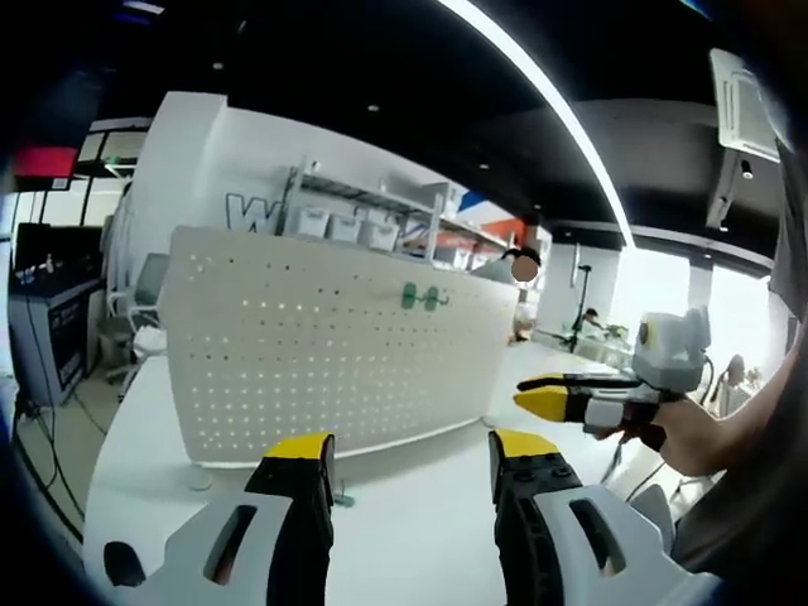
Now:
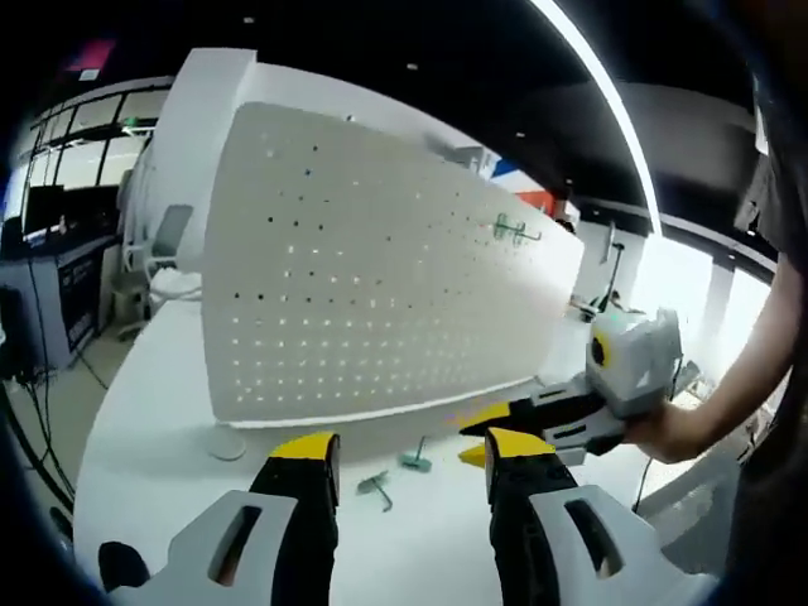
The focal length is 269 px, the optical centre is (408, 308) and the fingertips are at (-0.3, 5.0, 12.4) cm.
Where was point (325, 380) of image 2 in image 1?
[283, 420]
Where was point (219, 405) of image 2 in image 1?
[192, 449]
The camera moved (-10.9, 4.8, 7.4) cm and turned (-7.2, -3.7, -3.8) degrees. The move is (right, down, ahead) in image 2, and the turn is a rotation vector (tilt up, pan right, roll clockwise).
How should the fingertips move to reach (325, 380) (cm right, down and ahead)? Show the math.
Same point in image 1: (283, 420)
Lens distortion: too large to triangulate
Depth by eye: about 31.5 cm
Right of the camera: about -10.4 cm
Down from the camera: about 9.0 cm
From the fingertips = (right, down, depth) - fingertips = (-10.4, 9.0, 31.5) - (-0.3, 5.0, 12.4) = (-10.1, 4.0, 19.1) cm
Would closing now pinch that exact spot? no
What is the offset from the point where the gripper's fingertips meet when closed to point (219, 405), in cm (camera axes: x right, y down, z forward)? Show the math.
Same point in image 1: (192, 449)
Lens distortion: too large to triangulate
Depth by eye: about 24.8 cm
Right of the camera: about -22.8 cm
Down from the camera: about 11.8 cm
From the fingertips = (right, down, depth) - fingertips = (-22.8, 11.8, 24.8) - (-0.3, 5.0, 12.4) = (-22.5, 6.8, 12.4) cm
Would closing now pinch that exact spot? no
